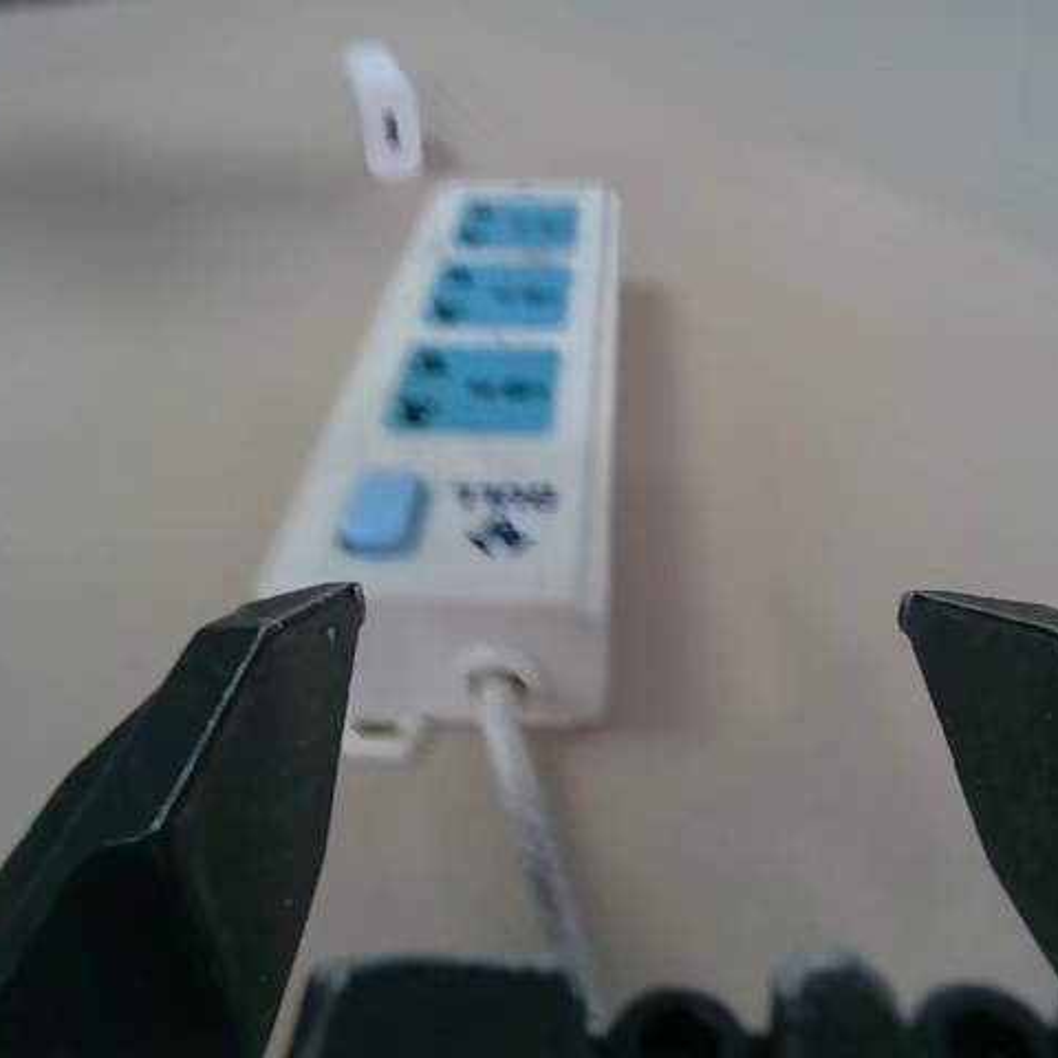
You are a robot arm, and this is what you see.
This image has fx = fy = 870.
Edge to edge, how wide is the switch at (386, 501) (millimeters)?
14 millimetres.
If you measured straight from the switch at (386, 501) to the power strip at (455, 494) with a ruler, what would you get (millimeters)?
13 millimetres.
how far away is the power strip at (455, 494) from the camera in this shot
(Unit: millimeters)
164 millimetres.
